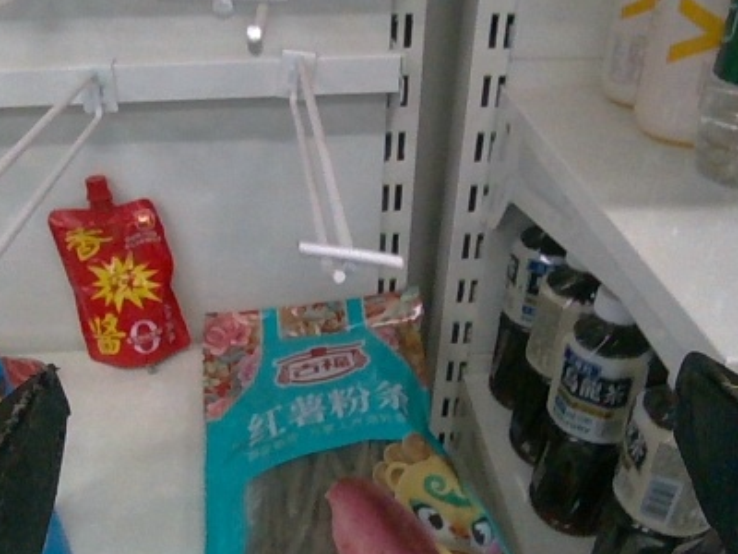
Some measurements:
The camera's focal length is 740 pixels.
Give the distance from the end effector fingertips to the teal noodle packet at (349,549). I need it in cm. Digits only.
38.4
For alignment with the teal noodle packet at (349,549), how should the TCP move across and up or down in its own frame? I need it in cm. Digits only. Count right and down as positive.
2.3, 31.8
